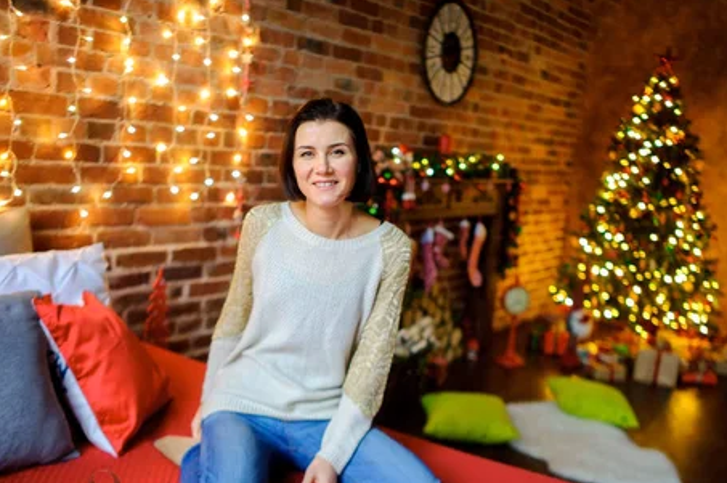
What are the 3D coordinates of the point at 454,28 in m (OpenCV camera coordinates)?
(0.54, -1.25, 4.17)

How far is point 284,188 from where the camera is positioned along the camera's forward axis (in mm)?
1866

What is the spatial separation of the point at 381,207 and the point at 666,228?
2.09 metres

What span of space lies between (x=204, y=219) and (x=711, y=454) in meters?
2.41

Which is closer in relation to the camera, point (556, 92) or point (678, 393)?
point (678, 393)

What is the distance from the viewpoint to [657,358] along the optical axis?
4069 mm

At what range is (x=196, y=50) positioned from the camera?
8.84ft

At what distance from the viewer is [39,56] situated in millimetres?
2227

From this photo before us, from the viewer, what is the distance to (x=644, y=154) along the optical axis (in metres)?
4.46

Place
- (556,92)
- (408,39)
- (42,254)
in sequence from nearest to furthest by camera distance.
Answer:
(42,254), (408,39), (556,92)

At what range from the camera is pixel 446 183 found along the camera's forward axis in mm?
3904

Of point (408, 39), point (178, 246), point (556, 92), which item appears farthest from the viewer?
point (556, 92)

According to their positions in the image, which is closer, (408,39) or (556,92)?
(408,39)

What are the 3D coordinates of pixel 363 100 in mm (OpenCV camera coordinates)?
(1, -705, 3543)

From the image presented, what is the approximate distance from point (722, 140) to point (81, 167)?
14.9ft

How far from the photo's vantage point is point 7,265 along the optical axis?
1.90 metres

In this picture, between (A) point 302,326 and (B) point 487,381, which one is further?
(B) point 487,381

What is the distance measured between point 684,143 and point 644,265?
0.81 m

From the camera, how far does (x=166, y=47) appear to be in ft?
8.49

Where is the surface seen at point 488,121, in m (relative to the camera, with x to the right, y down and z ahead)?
(0.83, -0.79, 4.64)

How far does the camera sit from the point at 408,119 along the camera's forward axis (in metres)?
3.90

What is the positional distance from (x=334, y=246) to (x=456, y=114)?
109 inches

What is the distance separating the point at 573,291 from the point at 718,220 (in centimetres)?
139
